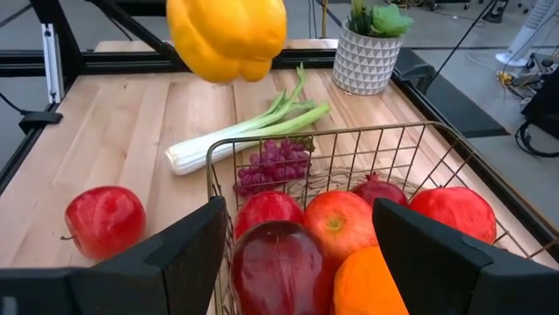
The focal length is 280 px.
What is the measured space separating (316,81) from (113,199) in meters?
0.493

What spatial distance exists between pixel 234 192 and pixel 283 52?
1.496 ft

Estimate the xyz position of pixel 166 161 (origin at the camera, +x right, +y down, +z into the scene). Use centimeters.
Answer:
(-17.5, 0.3, 44.5)

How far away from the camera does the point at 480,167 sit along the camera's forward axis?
18.11 inches

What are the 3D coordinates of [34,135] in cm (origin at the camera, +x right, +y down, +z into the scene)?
(-40.5, -4.1, 46.8)

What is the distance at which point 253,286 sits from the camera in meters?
0.189

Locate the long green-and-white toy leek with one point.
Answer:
[244, 132]

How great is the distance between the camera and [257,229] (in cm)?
22.4

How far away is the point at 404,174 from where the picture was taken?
18.09 inches

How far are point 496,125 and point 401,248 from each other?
256.8 centimetres

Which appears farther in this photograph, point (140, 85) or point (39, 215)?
point (140, 85)

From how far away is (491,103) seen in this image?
91.17 inches

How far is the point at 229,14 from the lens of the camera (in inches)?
6.17

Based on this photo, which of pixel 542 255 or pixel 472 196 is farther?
pixel 542 255

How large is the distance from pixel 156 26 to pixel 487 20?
4695 mm

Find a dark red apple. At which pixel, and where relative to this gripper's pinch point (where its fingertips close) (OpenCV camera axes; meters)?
[281,269], offset (-0.008, 0.056, 0.084)

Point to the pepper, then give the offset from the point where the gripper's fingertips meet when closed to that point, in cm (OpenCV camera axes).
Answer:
(226, 37), offset (-4.0, -8.9, 5.3)

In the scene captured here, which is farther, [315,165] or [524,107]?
[524,107]

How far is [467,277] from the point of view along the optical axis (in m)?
0.062

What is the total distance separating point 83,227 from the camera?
0.287 meters
